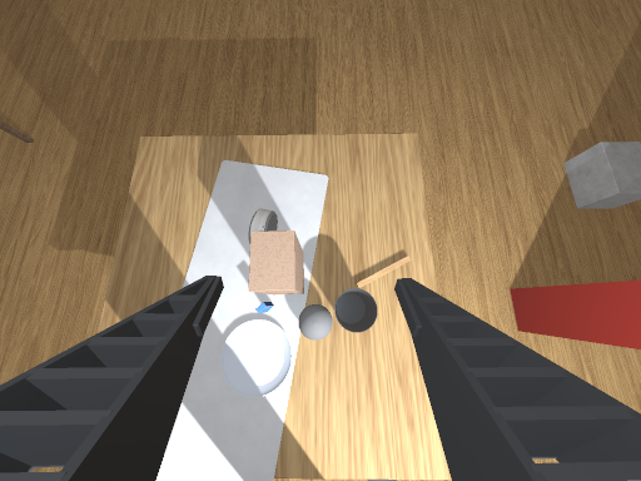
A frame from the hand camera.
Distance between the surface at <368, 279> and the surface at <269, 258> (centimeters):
24.1 centimetres
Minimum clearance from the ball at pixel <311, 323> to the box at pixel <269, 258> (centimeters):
2.7 centimetres
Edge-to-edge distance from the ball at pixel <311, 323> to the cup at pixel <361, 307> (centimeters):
0.9 centimetres
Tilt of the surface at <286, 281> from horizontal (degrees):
0 degrees
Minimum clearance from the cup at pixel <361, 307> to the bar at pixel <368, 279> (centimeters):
1.3 centimetres
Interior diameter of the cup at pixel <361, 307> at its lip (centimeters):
7.3 centimetres
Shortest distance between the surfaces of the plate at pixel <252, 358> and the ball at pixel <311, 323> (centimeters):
3.5 centimetres
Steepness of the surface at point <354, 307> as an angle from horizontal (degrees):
0 degrees
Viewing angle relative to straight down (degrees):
15 degrees
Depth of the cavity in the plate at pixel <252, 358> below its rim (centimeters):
0.9 centimetres
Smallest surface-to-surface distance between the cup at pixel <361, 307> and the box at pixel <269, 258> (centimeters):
6.6 centimetres
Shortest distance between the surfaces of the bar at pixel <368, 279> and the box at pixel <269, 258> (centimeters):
11.2 centimetres
